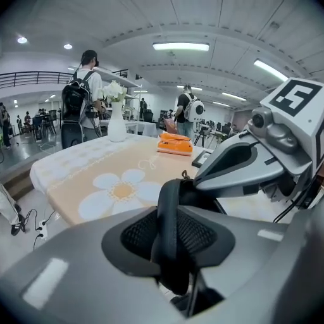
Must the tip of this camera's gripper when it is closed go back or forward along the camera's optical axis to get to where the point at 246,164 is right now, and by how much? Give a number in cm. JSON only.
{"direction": "back", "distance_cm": 2.6}

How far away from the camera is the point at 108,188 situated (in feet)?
0.65

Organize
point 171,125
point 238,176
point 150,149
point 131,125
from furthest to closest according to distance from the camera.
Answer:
point 171,125 → point 131,125 → point 150,149 → point 238,176

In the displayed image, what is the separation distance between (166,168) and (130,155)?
5.92 inches

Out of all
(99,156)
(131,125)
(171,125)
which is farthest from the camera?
(171,125)

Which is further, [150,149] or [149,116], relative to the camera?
[149,116]

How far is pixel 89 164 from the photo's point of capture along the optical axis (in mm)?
271

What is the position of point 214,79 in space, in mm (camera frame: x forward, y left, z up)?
(2741, -2070, 3287)

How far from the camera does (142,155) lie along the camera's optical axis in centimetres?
37.6

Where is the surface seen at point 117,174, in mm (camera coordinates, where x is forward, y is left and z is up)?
(248, 122, -36)

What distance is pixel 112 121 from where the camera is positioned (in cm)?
44.1

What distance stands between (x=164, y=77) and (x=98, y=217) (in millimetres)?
5194

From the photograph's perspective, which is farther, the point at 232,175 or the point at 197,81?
the point at 197,81

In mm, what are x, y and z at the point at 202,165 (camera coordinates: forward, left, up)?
(137, -62, -5)

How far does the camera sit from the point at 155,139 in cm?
61.1

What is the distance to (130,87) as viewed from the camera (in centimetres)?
273.3

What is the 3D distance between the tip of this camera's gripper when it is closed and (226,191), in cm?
6.5

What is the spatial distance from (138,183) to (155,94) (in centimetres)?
562.1

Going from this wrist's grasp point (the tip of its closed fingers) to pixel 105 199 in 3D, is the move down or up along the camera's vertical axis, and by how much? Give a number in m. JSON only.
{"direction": "down", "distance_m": 0.026}

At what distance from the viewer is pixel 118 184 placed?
21.7 centimetres

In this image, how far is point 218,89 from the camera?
11.670 feet

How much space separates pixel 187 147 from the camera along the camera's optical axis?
0.41 m

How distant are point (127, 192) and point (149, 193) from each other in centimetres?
4.7

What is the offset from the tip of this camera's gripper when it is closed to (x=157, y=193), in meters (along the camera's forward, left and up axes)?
(0.097, 0.023, -0.020)

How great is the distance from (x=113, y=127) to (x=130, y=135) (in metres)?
0.18

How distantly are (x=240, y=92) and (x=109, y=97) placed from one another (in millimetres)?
5521

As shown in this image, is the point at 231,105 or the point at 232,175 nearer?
the point at 232,175
